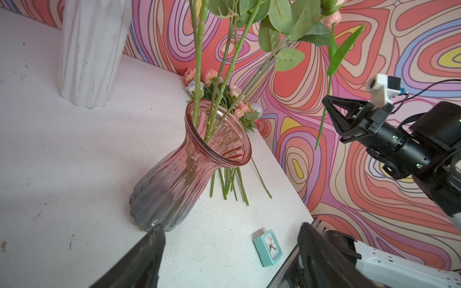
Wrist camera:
Question: If motion from the white vase's position to the teal clock's position continued one more equal step, would it end up to the left or right of the teal clock?
Answer: right

Question: With 12 o'clock as straight ahead, which is closer to the direction of the white vase for a viewer in front of the camera looking back at it: 3 o'clock or 9 o'clock?
Answer: 3 o'clock

Question: Suppose scene points in front of the lens get negative z values. Which object's z is the minimum of the two, the white vase or the teal clock?
Answer: the teal clock

Question: Viewing the camera frame through a mirror by mistake, on which side of the gripper would the teal clock seem to be, right or left?
Answer: left

Question: If this photo were flipped upside down, would the teal clock appear above the white vase?
Answer: yes

